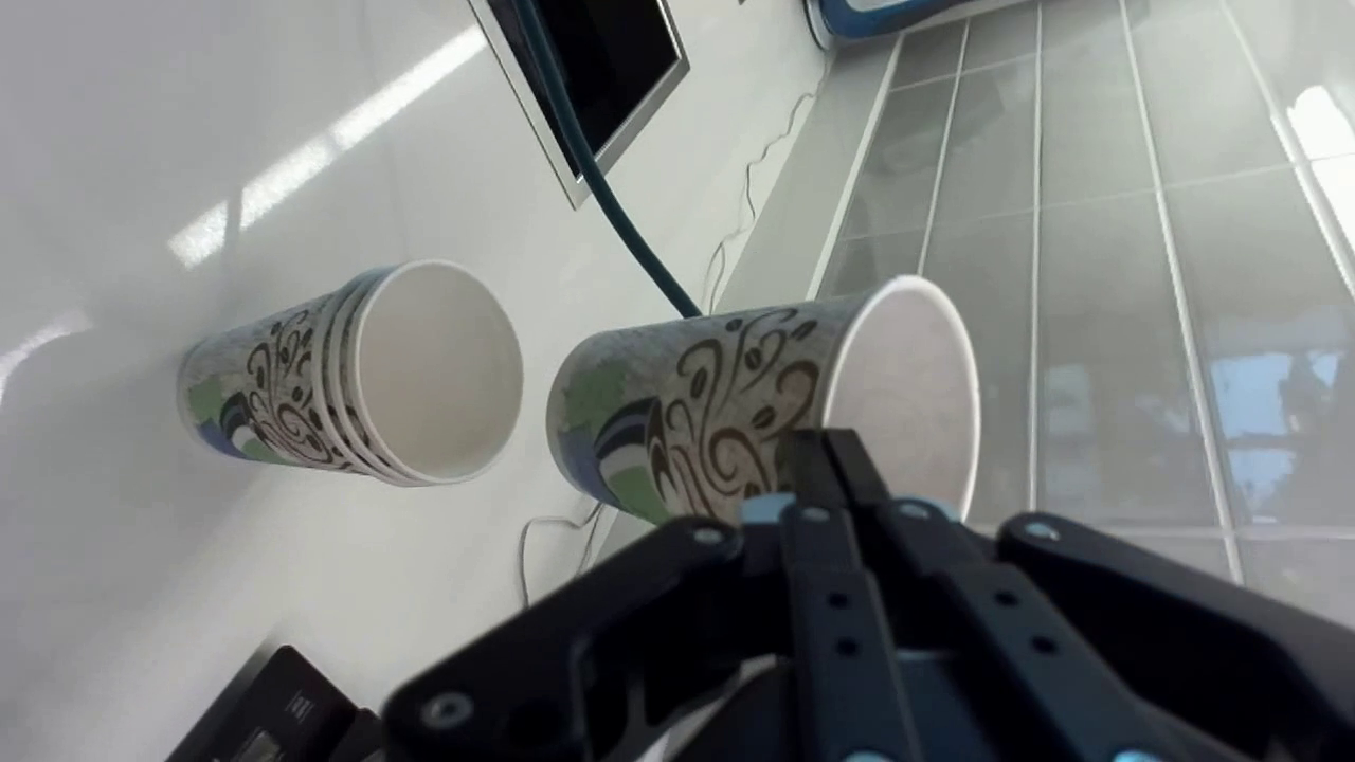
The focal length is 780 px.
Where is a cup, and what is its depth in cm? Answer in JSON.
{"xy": [680, 395], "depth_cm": 21.0}
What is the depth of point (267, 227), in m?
0.377
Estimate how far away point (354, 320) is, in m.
0.269
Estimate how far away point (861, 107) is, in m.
1.109
